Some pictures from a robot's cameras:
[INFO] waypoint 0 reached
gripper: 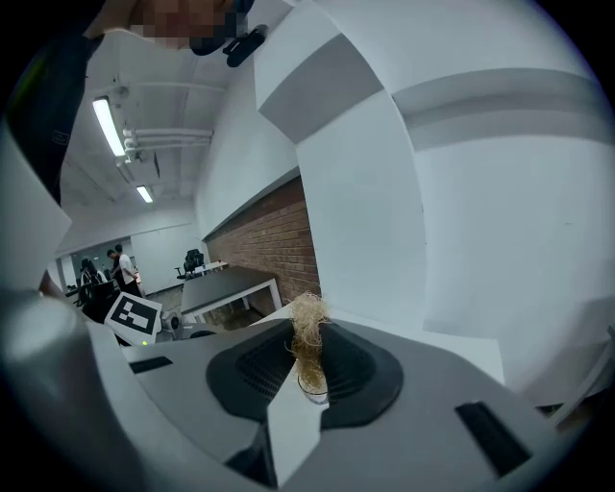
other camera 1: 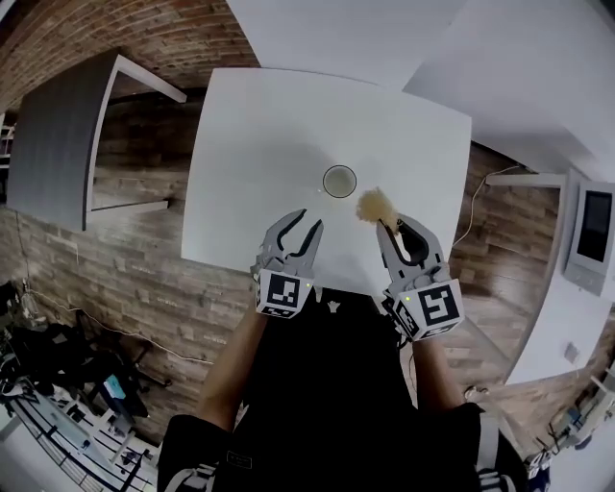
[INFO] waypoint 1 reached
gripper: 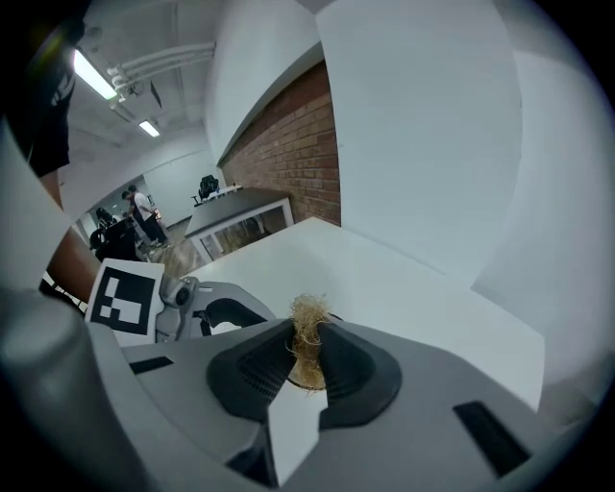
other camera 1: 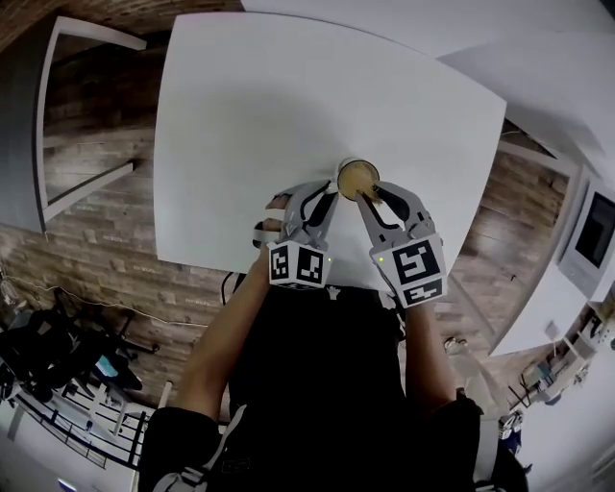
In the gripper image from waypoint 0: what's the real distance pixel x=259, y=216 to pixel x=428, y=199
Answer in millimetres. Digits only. 1145
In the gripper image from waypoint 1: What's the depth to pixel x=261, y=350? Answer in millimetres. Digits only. 65
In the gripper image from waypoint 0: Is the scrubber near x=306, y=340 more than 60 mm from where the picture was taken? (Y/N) Y
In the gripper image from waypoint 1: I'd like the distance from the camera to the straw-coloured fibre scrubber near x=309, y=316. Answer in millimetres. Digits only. 106
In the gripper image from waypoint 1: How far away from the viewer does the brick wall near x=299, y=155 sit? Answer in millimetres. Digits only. 773
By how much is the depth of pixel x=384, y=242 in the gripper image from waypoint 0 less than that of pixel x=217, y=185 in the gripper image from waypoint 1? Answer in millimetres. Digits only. 2210
